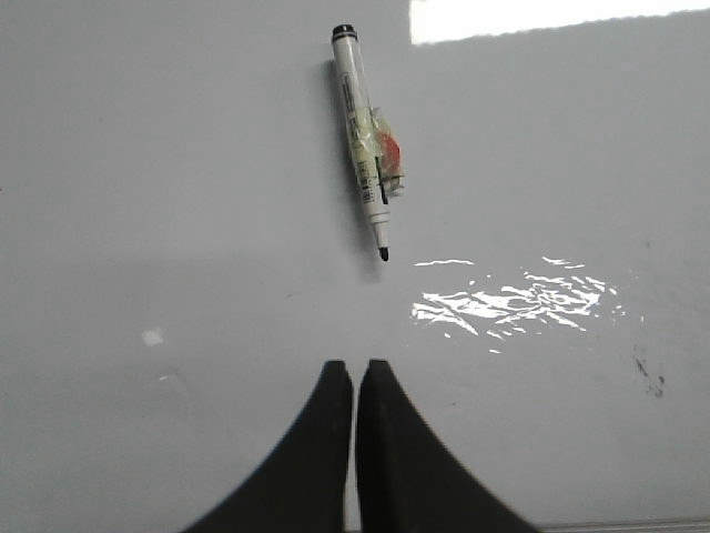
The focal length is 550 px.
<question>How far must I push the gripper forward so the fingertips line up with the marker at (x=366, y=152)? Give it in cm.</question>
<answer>20.6 centimeters</answer>
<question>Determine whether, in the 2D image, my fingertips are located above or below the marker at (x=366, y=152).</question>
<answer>below</answer>
